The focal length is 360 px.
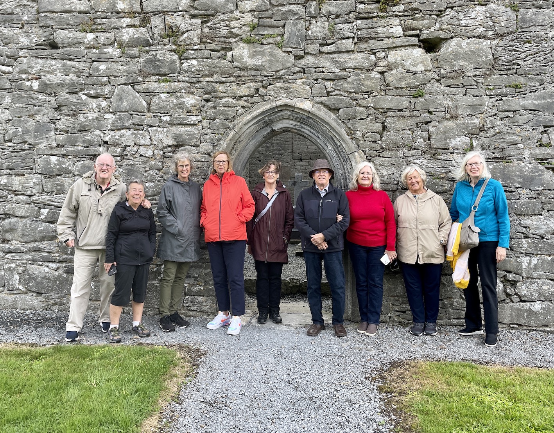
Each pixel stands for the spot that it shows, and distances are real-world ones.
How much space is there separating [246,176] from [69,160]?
352 inches

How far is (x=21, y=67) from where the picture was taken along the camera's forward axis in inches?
178

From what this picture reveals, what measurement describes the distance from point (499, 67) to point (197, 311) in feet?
15.1

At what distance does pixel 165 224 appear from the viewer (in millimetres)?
3959

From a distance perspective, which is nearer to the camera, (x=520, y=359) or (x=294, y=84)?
(x=520, y=359)

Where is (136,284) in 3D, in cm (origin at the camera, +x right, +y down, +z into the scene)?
(-147, 72, 379)

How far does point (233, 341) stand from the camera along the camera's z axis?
12.3ft

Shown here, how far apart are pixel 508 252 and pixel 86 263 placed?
15.1 feet

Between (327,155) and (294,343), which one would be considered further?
(327,155)

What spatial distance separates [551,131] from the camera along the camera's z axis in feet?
13.4

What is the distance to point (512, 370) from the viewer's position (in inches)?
123

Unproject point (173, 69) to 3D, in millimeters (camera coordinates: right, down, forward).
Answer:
(-1273, -1818, 4469)

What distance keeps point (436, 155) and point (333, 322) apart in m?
2.28

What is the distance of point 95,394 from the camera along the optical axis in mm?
2605

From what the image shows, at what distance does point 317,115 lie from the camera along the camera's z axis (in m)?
4.33

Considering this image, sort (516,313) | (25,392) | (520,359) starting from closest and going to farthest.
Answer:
(25,392), (520,359), (516,313)

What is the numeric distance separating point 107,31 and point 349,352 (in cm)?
467

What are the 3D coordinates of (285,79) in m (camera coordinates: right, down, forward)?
(0.10, -1.67, 4.41)

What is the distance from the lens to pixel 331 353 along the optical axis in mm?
3471

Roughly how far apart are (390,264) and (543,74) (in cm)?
277

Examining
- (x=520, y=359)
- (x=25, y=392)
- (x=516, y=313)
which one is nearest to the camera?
(x=25, y=392)

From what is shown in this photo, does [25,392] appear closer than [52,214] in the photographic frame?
Yes

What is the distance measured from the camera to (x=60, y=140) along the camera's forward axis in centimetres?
451
